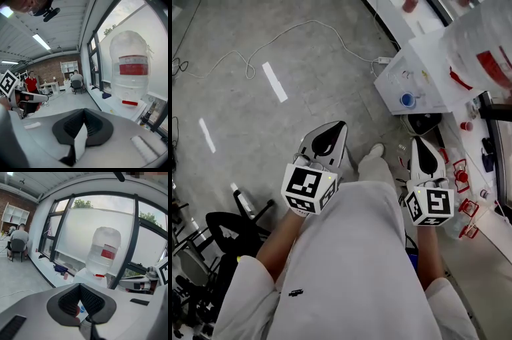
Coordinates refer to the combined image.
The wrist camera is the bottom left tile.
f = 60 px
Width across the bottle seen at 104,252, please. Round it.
9 inches
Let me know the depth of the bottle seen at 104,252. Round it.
17 inches
